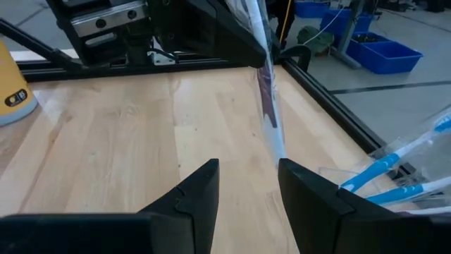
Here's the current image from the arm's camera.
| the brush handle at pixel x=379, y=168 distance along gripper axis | 3.7 inches |
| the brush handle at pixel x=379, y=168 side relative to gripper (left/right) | Right |
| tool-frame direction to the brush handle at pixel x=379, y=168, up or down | Down |
